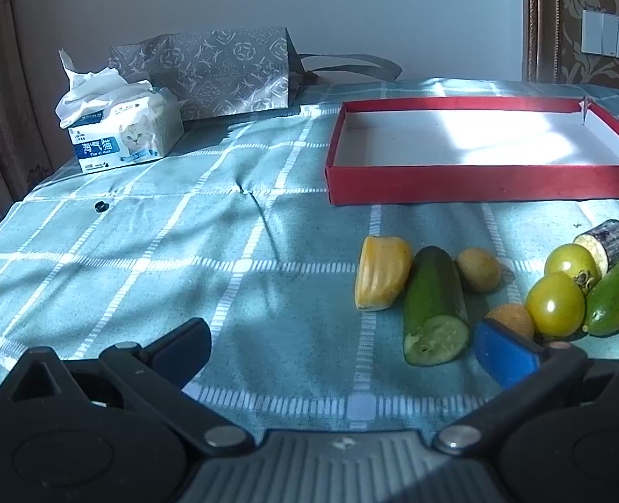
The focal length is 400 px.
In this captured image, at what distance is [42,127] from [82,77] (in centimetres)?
76.1

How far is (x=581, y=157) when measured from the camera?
0.336m

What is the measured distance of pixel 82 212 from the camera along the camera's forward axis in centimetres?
37.9

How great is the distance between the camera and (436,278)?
20.0 centimetres

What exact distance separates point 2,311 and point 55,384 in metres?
0.276

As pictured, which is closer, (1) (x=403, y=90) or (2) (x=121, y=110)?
(2) (x=121, y=110)

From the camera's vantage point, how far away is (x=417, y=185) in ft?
0.977

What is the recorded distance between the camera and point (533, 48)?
0.592 m

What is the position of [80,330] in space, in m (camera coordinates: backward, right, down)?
(-0.242, -0.160, 0.056)

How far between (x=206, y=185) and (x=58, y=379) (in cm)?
32.6

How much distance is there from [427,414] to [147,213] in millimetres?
303

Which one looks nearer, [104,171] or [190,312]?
[190,312]

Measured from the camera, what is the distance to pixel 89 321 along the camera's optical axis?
249 mm

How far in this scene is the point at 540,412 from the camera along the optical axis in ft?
0.228

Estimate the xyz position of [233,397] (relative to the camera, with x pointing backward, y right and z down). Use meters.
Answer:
(-0.192, -0.039, 0.074)

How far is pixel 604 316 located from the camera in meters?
0.167

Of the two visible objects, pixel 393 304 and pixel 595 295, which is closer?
pixel 595 295

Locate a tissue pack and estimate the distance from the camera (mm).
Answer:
[120,127], 434 mm

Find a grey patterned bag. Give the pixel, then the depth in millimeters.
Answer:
[211, 71], 520 millimeters

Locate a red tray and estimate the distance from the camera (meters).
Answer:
(496,186), 0.286 meters
